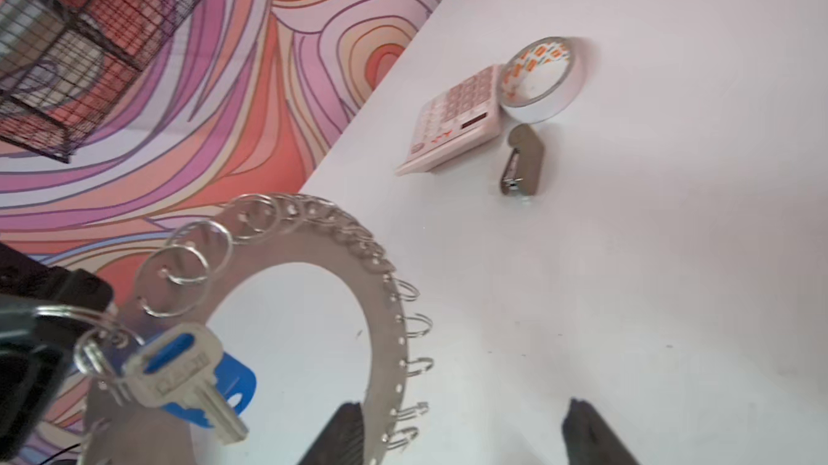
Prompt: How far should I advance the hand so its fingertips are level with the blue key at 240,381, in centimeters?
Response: 3.9 centimeters

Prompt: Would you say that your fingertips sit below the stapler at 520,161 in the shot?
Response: yep

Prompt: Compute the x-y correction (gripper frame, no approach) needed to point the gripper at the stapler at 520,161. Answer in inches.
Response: right: 2.4 inches, down: 2.3 inches

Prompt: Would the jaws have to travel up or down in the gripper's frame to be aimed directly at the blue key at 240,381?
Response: down

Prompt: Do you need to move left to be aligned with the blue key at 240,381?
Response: yep

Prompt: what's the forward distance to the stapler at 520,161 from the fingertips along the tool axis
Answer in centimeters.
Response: 27.9 centimeters

